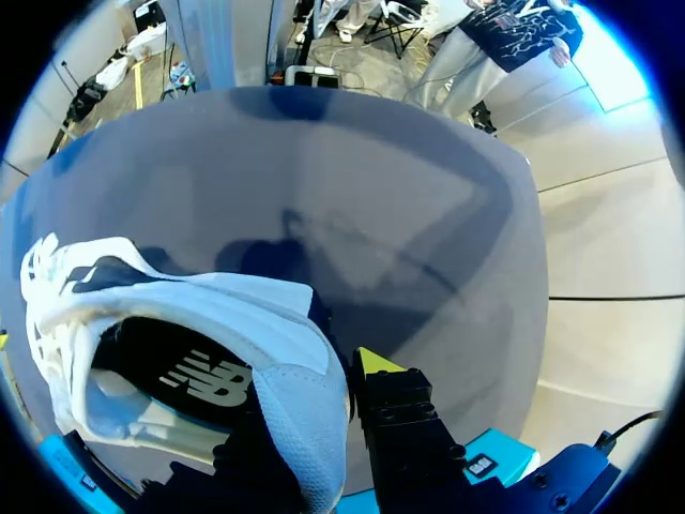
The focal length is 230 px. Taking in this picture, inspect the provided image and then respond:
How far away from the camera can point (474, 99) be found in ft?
3.00

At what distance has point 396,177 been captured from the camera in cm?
27.6

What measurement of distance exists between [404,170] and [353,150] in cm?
7.4

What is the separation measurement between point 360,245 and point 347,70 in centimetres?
159.5

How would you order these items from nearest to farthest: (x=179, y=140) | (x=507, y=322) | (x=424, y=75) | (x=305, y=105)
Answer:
(x=179, y=140)
(x=305, y=105)
(x=507, y=322)
(x=424, y=75)

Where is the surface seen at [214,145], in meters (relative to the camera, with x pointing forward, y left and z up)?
(0.214, 0.150, 0.140)

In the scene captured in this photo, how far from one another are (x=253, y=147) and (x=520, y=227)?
0.51 m

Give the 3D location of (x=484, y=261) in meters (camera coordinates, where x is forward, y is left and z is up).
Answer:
(0.316, -0.234, 0.001)

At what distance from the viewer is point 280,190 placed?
23.4 cm

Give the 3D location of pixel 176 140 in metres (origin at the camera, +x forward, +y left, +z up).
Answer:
(0.198, 0.207, 0.153)

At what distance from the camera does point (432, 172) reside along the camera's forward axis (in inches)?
11.59

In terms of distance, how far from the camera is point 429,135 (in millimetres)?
302

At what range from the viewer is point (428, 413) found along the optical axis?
2.70 inches

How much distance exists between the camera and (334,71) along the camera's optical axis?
0.76m

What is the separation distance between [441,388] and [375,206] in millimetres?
279

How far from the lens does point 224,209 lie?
8.47 inches

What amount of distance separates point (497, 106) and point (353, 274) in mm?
2202

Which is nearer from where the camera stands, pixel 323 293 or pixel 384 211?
pixel 323 293

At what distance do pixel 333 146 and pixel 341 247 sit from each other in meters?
0.13

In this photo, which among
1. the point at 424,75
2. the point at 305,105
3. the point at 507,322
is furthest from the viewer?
the point at 424,75

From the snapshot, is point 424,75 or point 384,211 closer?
point 384,211

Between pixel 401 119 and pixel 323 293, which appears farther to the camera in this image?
pixel 401 119

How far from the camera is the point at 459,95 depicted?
0.96 metres
